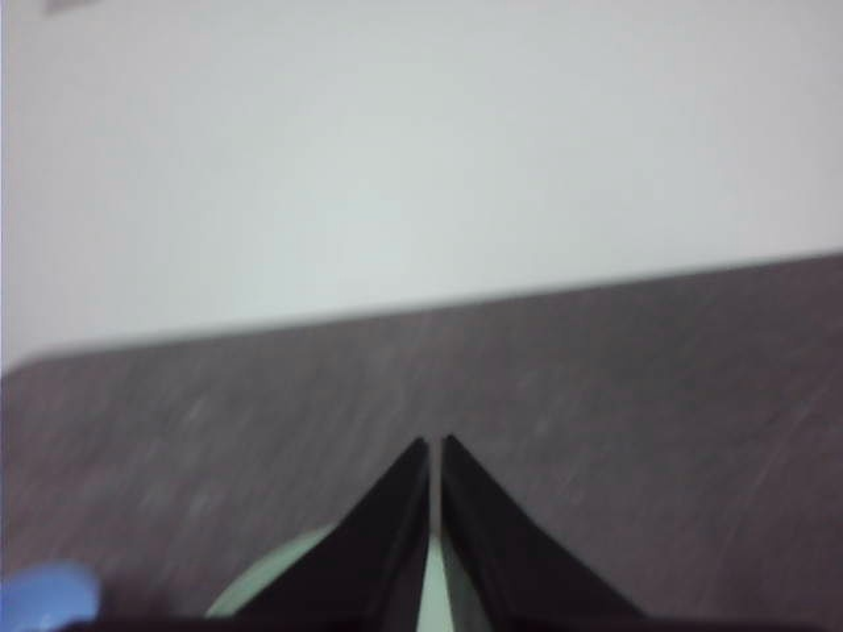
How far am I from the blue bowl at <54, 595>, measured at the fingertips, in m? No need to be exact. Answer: Looks like 0.44 m.
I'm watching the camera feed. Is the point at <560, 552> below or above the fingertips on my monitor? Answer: The point at <560, 552> appears below the fingertips in the image.
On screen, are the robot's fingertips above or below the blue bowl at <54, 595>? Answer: The robot's fingertips appear above the blue bowl at <54, 595> in the picture.
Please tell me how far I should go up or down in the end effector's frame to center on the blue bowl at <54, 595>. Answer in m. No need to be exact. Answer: Go 0.27 m down.
